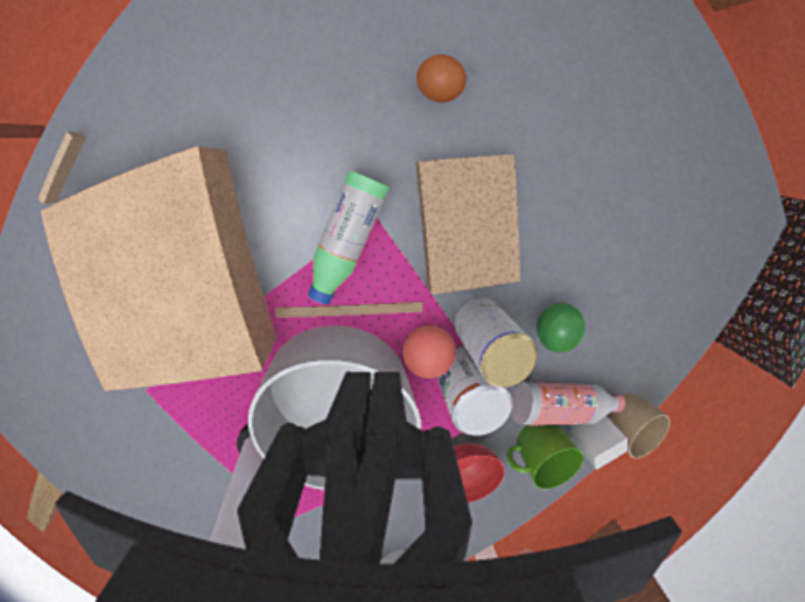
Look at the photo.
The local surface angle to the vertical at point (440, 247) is 90 deg.
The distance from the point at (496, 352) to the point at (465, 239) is 5.5 inches.
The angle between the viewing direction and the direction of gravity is 21 deg.
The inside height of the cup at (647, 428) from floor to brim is 3.5 inches.
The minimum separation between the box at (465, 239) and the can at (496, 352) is 0.9 inches.
